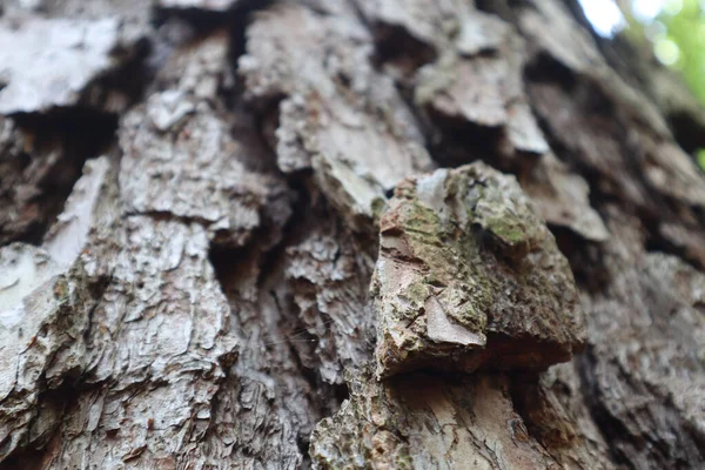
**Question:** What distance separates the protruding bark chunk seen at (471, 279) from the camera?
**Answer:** About 15.4 cm from the camera.

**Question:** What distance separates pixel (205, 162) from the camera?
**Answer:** About 20.5 cm from the camera.

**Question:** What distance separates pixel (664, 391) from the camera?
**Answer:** About 18.0 cm from the camera.

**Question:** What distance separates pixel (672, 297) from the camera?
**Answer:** About 20.4 cm from the camera.

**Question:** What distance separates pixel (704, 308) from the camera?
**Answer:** About 20.3 cm from the camera.

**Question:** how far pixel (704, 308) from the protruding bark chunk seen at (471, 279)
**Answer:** About 9.5 cm, straight-line.

